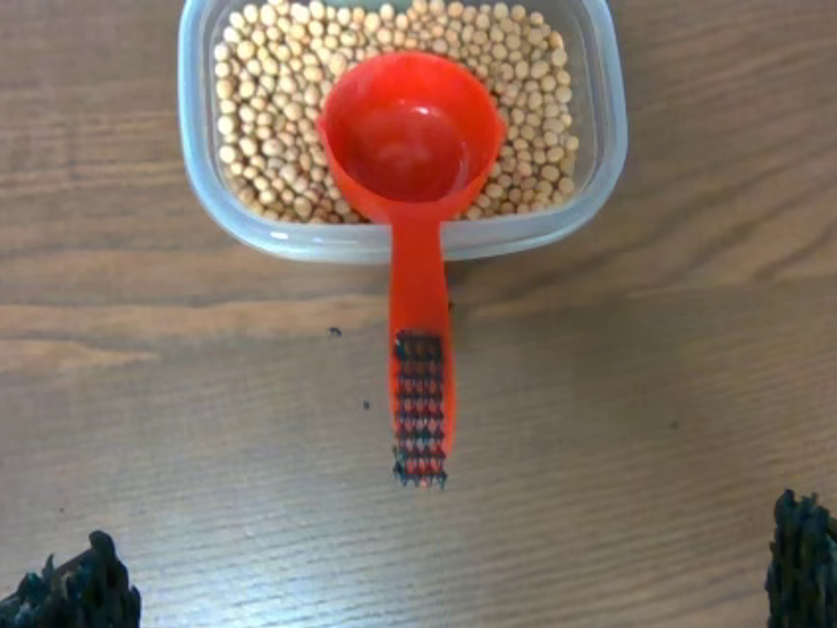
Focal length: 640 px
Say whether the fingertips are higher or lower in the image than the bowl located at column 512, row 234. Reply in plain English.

In the image, the fingertips appear lower than the bowl located at column 512, row 234.

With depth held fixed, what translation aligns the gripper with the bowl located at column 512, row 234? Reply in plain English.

Correction is 0.03 m to the right and 0.01 m up.

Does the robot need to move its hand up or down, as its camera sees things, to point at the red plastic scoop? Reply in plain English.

In the picture, up.

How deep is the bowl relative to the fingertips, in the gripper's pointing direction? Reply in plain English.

0.15 m or so.

